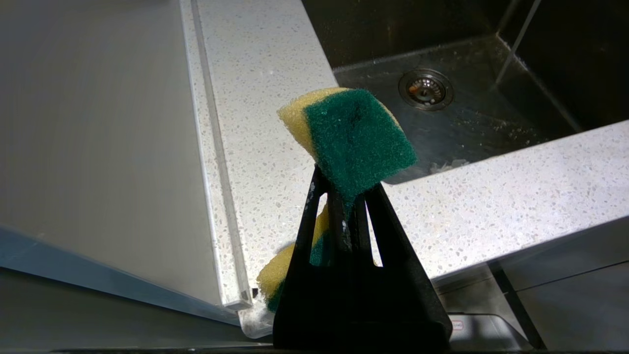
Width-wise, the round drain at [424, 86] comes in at 4.7 inches.
